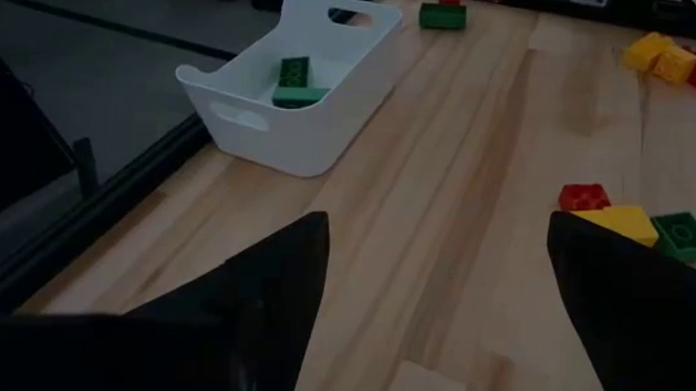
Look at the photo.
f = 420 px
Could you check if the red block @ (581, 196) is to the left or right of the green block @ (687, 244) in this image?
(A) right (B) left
(B) left

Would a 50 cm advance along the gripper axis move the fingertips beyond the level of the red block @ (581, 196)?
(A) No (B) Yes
(B) Yes

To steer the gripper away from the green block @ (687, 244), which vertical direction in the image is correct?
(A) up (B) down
(A) up

